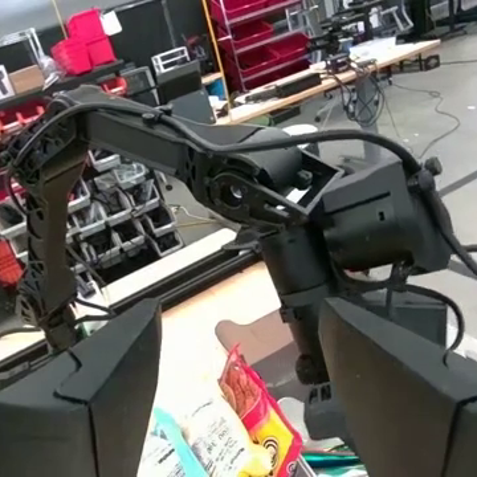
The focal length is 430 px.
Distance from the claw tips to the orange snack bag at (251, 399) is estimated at 28.5 centimeters.
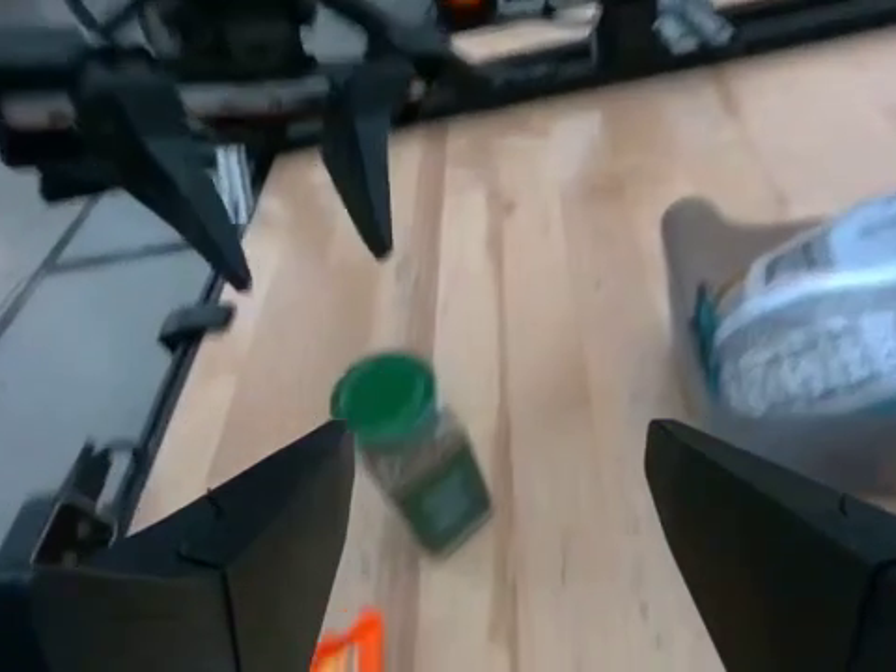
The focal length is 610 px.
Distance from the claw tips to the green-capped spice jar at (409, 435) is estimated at 12.2 centimeters.
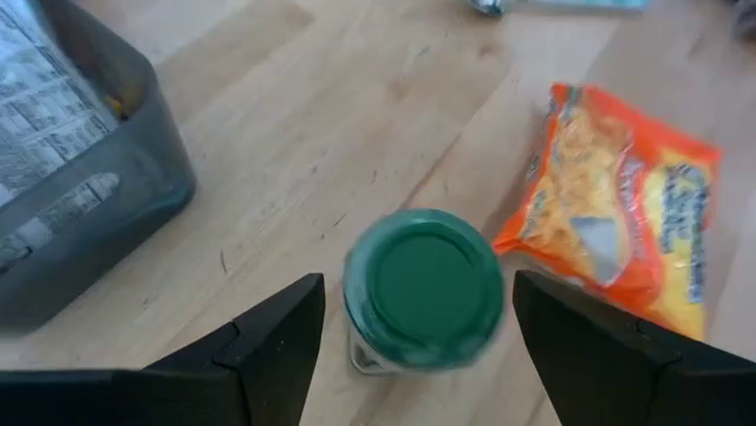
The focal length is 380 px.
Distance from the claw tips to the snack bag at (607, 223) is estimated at 13.7 centimeters.
